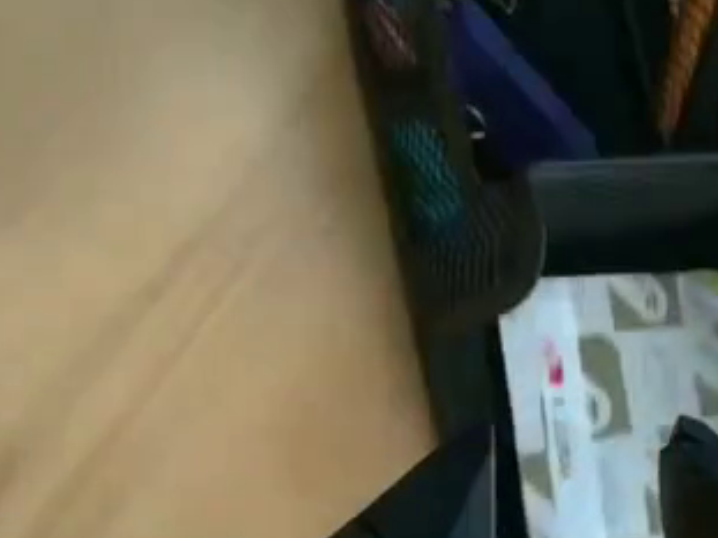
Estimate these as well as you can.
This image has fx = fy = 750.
What's the spatial distance between point 504,220 and point 259,118? I need it in metres.
0.061 m

Order point 504,220 and point 259,118 by distance to the camera: which is closest?
Point 504,220

how far is it point 504,442 to point 416,165
I need it in metres.
0.064 m

What's the camera depth reading for point 63,264? I need it in metres.
0.150 m

